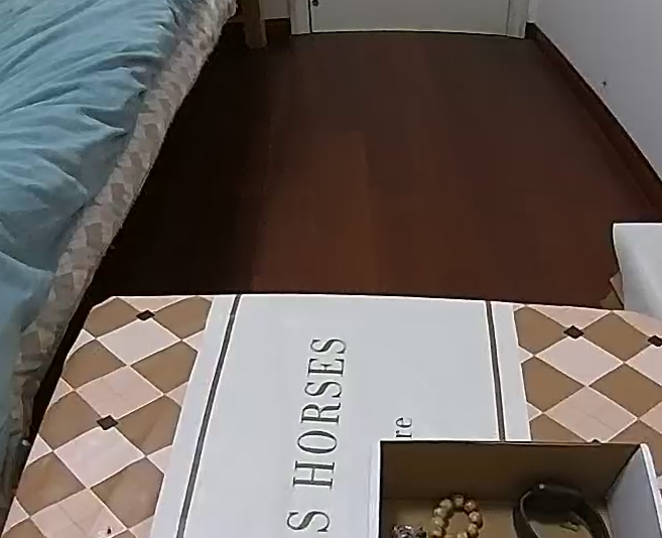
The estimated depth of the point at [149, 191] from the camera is 60 inches.
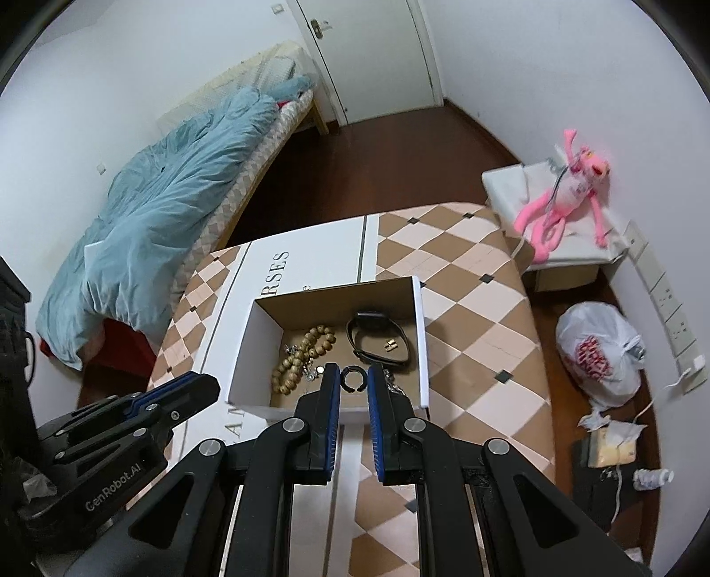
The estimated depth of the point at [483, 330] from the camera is 10 inches.
